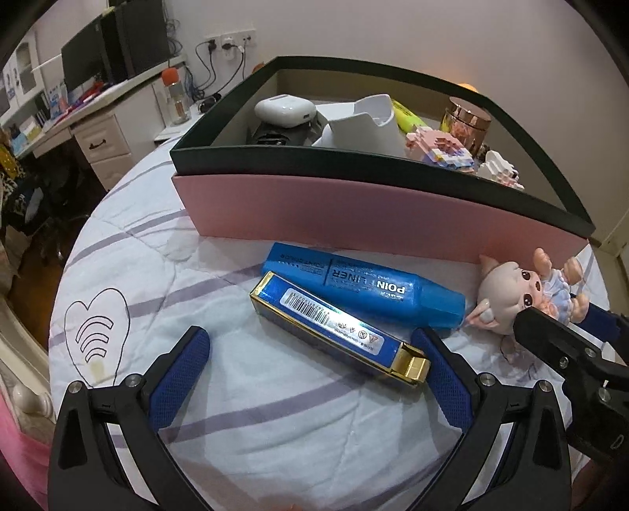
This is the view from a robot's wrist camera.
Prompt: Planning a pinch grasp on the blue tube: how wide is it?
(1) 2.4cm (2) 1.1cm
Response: 1

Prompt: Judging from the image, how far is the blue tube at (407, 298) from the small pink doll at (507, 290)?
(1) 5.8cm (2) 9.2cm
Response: 1

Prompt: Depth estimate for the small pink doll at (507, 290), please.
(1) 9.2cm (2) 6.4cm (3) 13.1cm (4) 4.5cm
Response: 1

